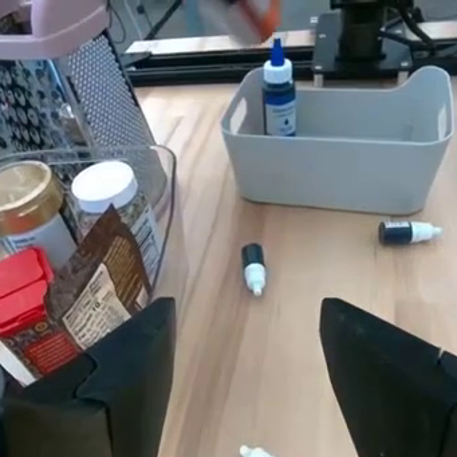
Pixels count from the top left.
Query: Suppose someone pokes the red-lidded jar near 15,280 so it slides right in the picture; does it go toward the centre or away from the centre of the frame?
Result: Toward the centre
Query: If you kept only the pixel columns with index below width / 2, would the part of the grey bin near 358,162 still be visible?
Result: No
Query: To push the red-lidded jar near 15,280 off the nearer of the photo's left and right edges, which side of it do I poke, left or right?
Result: Right
